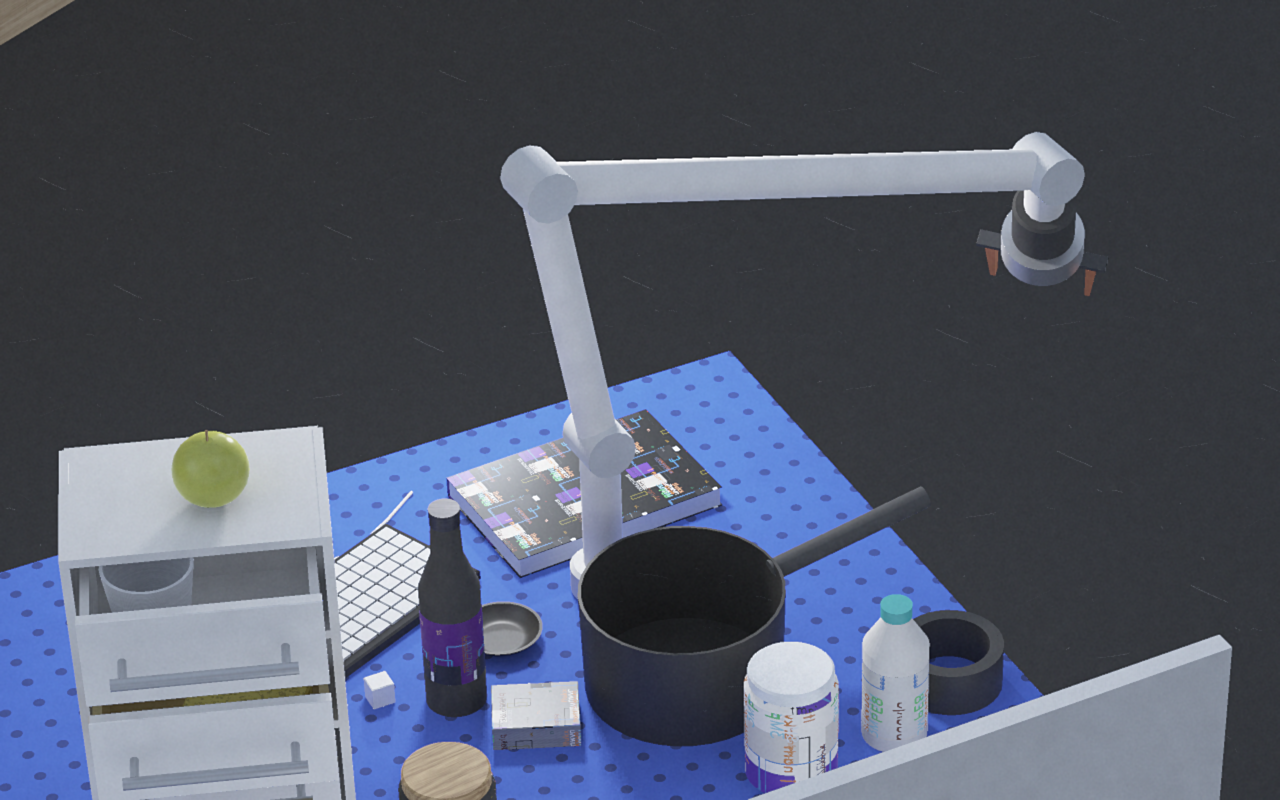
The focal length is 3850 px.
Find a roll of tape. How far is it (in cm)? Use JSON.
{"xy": [967, 645], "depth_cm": 376.8}
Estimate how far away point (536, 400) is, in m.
5.41
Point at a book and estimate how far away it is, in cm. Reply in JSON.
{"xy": [548, 495], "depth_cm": 397.3}
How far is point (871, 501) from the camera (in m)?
5.20
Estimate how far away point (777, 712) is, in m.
3.55
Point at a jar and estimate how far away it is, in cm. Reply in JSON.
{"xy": [790, 715], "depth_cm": 355.0}
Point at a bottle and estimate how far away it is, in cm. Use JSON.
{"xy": [451, 619], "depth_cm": 365.6}
